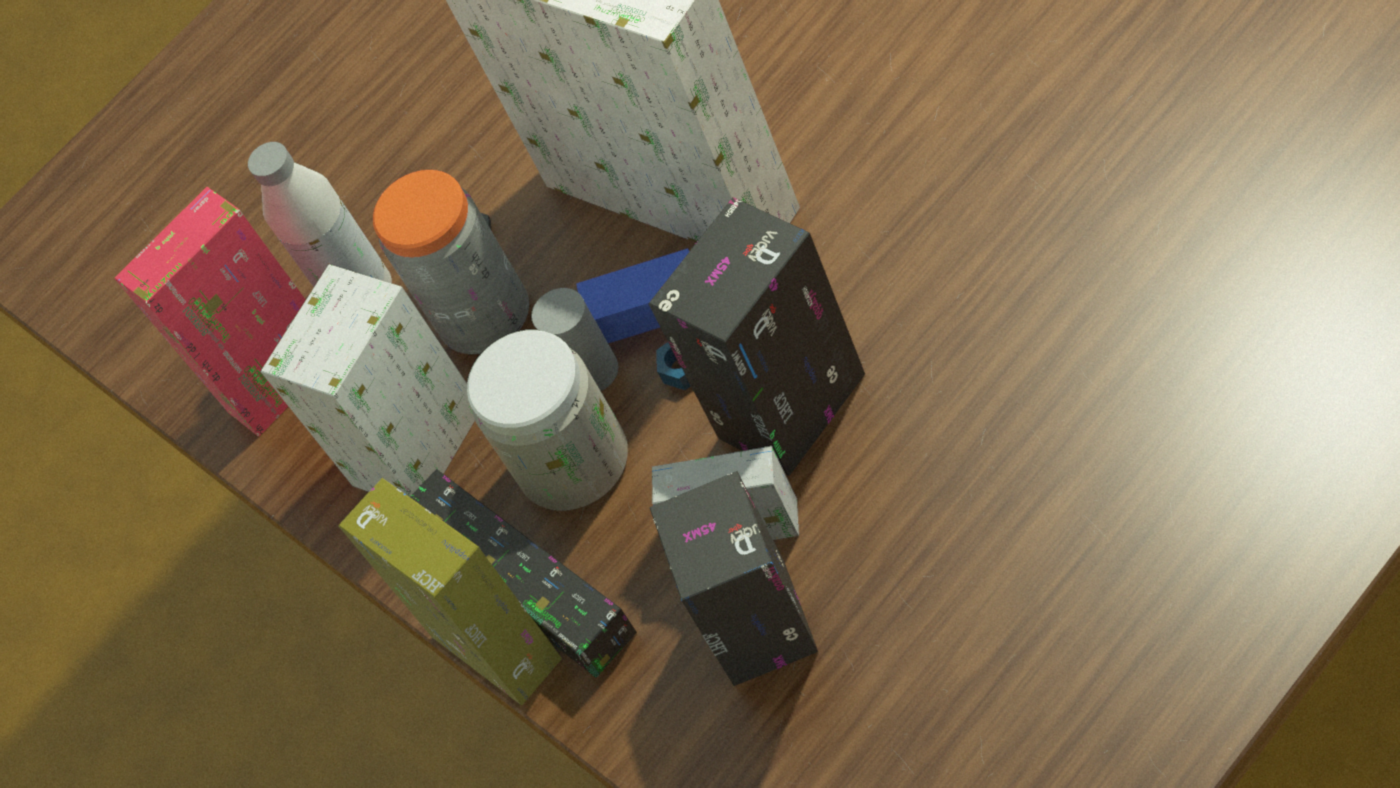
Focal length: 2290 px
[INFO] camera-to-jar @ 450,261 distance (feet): 5.3
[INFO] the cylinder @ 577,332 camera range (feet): 5.3
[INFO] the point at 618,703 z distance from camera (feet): 5.0
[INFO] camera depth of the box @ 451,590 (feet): 4.7
